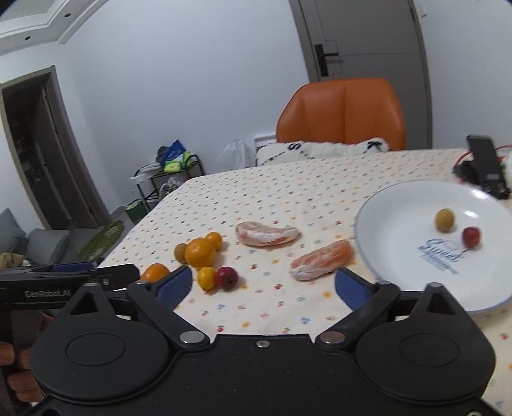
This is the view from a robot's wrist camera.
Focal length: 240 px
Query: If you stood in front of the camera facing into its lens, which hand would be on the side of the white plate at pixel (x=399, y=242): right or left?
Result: left
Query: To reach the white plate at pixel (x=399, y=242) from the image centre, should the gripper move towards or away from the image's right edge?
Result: towards
